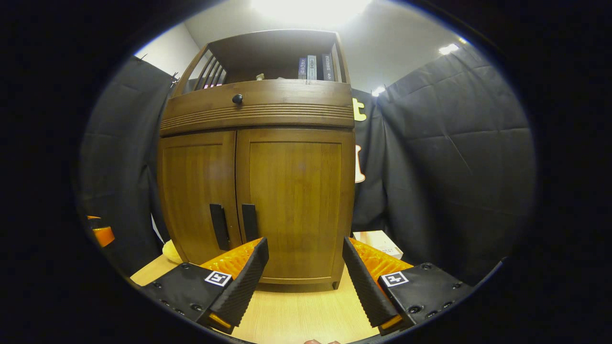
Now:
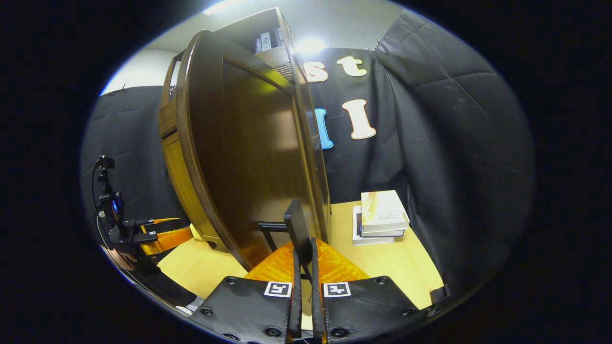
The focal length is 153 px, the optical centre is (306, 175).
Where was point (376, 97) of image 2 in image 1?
[369, 145]
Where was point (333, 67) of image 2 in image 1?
hidden
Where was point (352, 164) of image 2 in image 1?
hidden
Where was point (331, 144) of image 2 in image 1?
hidden
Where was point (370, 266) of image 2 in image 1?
hidden
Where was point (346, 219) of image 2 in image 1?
hidden
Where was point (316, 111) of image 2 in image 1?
hidden
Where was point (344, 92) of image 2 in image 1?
hidden
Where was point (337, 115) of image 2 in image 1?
hidden
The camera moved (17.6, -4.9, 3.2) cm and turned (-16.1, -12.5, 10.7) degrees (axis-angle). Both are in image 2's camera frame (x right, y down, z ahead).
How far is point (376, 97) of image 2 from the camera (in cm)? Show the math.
In image 1: (369, 145)
Lens distortion: too large to triangulate
Depth ≈ 91.1 cm
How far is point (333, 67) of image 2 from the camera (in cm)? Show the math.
In image 1: hidden, so can't triangulate
Depth ≈ 89.2 cm
